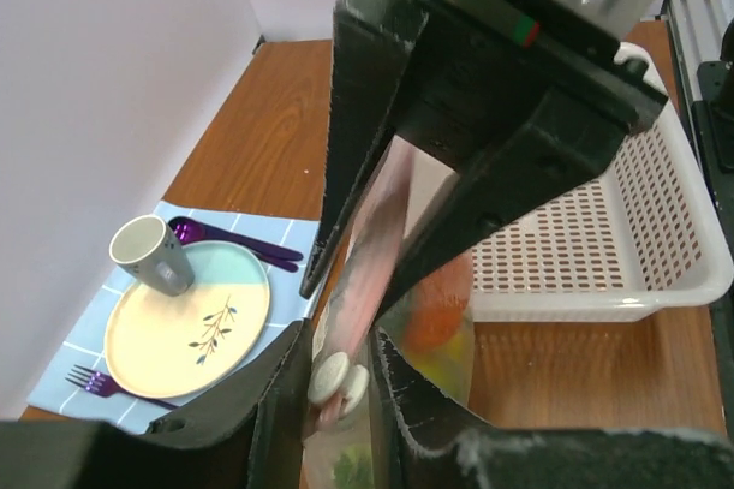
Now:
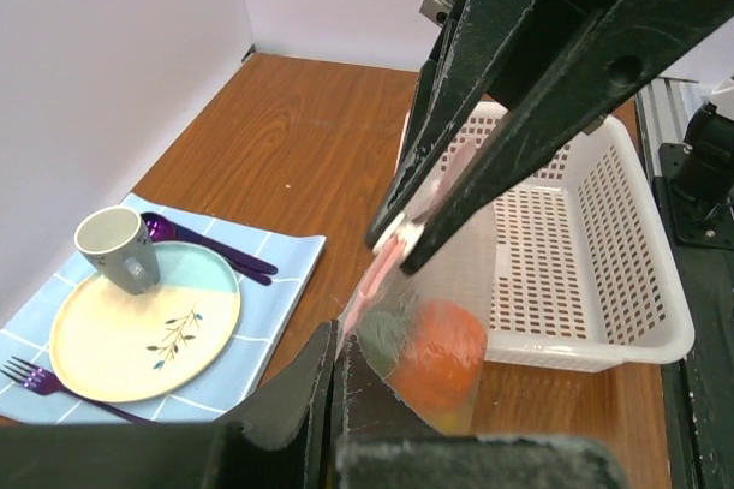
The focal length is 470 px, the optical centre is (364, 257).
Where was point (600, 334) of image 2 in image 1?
[637, 280]
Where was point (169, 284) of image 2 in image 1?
[204, 282]
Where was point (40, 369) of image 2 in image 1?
[98, 373]
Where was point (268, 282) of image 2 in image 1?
[294, 269]
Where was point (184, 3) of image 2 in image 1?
[184, 7]
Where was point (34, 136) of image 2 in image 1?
[63, 161]
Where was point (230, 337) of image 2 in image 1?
[263, 325]
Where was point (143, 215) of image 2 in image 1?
[173, 220]
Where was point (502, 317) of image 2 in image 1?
[531, 276]
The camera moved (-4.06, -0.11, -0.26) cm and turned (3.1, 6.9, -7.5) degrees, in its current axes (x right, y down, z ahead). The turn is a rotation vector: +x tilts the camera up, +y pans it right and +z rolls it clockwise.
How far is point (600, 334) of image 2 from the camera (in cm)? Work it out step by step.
Same point in image 1: (637, 280)
Lens distortion: small
Corrected for the turn = (637, 280) rotated by (-3.1, -6.9, 7.5) degrees = (561, 334)
Disparity in x = 561 - 600 = -39 px
Pixels from centre = 561 - 364 = 197 px
Depth = (focal length * move right - pixels from centre * move ahead) / disparity = (470 * (-4.06) - 197 * (-0.26)) / (-39) = (-1908.2 - (-51.22)) / (-39) = -1856.98 / (-39) = 47.6 cm
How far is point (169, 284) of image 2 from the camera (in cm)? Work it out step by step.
Same point in image 1: (204, 282)
Lens distortion: small
Corrected for the turn = (204, 282) rotated by (-3.1, -6.9, 7.5) degrees = (134, 283)
Disparity in x = 134 - 169 = -35 px
Pixels from centre = 134 - 364 = -230 px
Depth = (focal length * move right - pixels from centre * move ahead) / disparity = (470 * (-4.06) - (-230) * (-0.26)) / (-35) = (-1908.2 - 59.8) / (-35) = -1968 / (-35) = 56.2 cm
